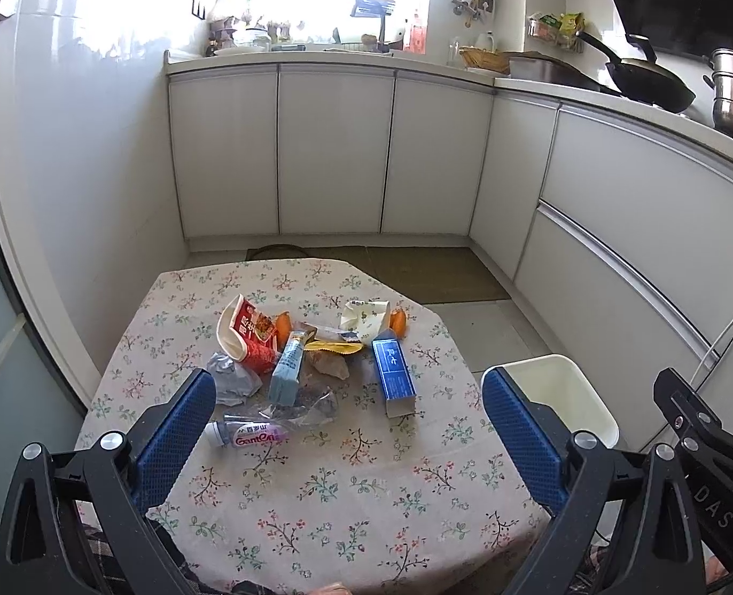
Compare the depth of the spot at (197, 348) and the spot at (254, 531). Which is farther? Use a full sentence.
Of the spot at (197, 348) and the spot at (254, 531), the more remote from the camera is the spot at (197, 348).
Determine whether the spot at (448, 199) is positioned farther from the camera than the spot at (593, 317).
yes
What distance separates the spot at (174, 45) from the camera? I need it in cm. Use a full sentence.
The spot at (174, 45) sits 76.9 cm from the camera.
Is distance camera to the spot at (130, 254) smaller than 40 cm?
no
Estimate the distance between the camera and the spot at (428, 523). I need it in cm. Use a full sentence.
The camera is separated from the spot at (428, 523) by 31.7 cm.
